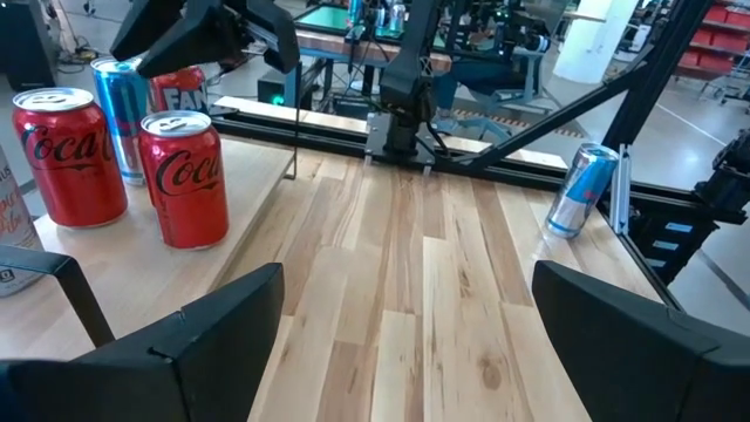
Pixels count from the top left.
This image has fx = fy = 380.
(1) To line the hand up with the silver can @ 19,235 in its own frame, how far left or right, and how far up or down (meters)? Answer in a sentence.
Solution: The alignment correction needed for the silver can @ 19,235 in gripper coordinates is 0.285 m to the left and 0.058 m down.
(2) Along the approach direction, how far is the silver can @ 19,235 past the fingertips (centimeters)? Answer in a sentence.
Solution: In the gripper's forward direction, the gap from the tips to the silver can @ 19,235 measures 16.8 cm.
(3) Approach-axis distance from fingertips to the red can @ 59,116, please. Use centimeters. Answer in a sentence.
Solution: Along the tool axis, the red can @ 59,116 sits beyond the tool tip by 22.1 cm.
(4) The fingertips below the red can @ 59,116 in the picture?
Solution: Yes.
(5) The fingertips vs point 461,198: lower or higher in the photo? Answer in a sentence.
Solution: In the photo, the fingertips appear lower than point 461,198.
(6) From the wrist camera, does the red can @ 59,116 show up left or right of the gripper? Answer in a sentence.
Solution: The side of the gripper that the red can @ 59,116 is on is the left.
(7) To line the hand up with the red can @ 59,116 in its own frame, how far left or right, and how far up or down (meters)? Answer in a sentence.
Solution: To center the red can @ 59,116 on the tool axis, the gripper moves 0.274 m to the left and 0.025 m up.
